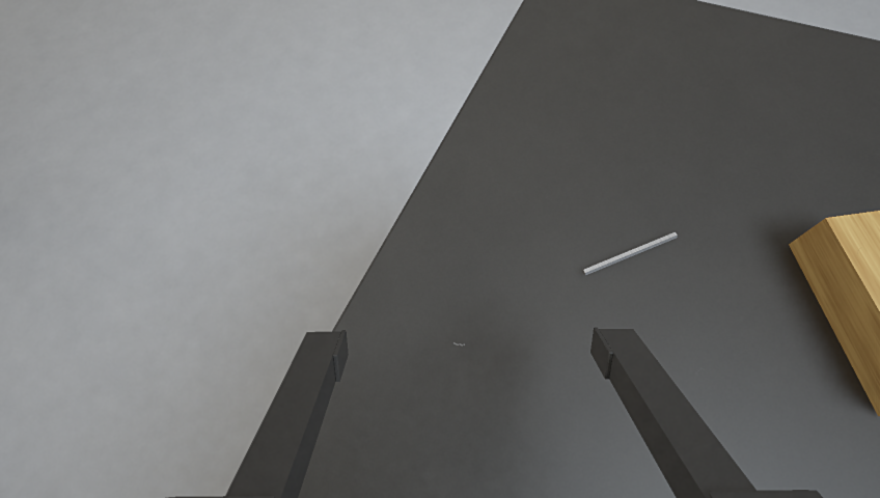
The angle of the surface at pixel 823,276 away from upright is 0°.
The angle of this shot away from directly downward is 26°.
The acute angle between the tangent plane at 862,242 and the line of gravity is 90°.
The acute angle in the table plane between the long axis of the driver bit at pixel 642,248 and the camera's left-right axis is 22°.
